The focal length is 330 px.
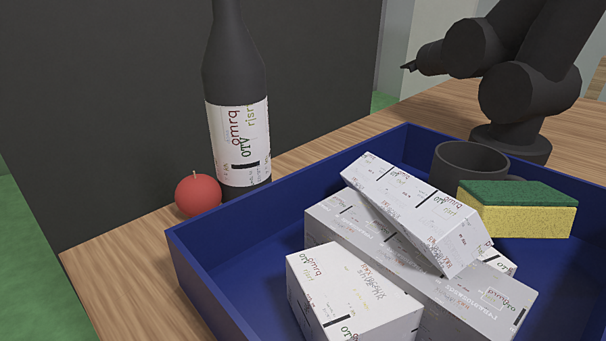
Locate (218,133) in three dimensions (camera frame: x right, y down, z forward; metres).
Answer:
(-0.102, -0.045, 0.395)

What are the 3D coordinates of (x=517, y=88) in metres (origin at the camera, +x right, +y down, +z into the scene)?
(0.324, -0.123, 0.493)

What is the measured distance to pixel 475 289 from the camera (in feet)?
0.814

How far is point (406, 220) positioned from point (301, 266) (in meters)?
0.098

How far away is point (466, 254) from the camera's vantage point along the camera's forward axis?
0.826 feet

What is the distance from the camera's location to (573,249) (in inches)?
15.06

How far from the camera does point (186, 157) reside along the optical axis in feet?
2.726

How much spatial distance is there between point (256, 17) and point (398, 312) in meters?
0.789

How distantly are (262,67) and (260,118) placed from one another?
59mm

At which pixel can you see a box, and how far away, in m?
(421, 213), 0.271 m

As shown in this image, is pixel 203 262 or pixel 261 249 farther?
pixel 261 249

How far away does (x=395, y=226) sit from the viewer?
30.3 centimetres

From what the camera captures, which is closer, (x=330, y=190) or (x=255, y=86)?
(x=255, y=86)

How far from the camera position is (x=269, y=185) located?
0.368m

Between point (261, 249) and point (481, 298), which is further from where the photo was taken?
point (261, 249)

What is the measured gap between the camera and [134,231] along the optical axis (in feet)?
1.358

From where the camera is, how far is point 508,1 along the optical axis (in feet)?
1.590

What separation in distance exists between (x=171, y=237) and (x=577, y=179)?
0.449 metres

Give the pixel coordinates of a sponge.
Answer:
(519, 208)
